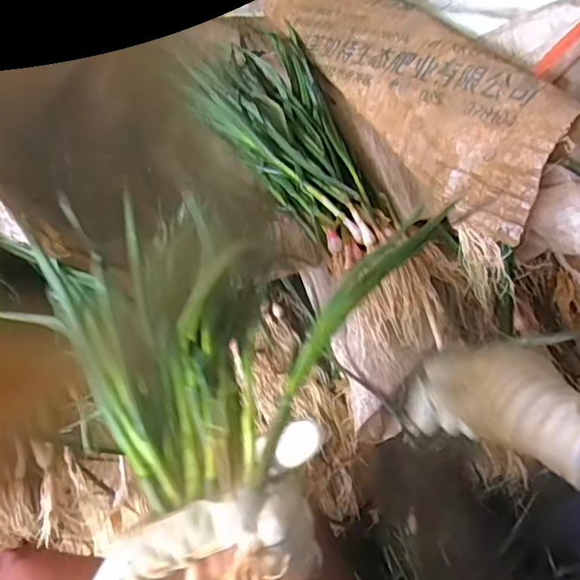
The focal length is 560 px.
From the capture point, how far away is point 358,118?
1.876 ft

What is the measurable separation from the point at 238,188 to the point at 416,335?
9.42 inches

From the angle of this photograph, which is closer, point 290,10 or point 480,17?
point 480,17

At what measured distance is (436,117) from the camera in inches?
19.58

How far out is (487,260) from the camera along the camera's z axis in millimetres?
496

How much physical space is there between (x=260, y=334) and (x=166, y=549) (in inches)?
12.31

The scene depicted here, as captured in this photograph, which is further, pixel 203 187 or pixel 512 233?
pixel 203 187

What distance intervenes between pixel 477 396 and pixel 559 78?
0.318 meters

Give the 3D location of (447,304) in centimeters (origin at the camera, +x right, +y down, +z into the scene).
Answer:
(14.6, 1.4, 51.6)

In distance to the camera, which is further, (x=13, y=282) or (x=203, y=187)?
(x=203, y=187)

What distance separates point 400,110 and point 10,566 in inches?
18.93

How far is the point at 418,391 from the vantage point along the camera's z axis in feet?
1.499

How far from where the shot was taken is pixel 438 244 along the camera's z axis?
51.4 centimetres

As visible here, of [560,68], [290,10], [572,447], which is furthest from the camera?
[290,10]

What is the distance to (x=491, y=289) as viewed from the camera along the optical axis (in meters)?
0.505

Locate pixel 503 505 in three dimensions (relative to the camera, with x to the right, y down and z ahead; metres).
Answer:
(0.252, 0.254, 0.658)

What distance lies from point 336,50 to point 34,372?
45.1 cm

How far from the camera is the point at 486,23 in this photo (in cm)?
57.3

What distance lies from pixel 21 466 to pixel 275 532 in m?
0.337

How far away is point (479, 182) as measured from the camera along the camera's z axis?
1.528ft

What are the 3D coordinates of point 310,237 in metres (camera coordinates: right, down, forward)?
(0.020, -0.050, 0.534)

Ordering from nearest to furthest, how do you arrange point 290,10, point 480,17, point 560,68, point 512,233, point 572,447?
point 572,447, point 512,233, point 560,68, point 480,17, point 290,10

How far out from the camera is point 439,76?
1.670 ft
